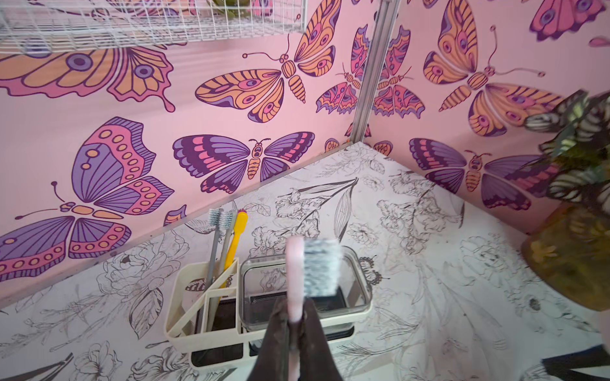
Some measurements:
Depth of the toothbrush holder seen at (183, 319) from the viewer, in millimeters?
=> 231 millimeters
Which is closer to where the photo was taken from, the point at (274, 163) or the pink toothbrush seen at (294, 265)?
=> The pink toothbrush seen at (294, 265)
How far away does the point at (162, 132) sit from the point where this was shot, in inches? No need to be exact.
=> 15 inches
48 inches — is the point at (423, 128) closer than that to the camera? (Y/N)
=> Y
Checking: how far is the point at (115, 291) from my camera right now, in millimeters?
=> 338 millimeters
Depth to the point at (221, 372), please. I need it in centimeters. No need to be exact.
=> 28 centimeters
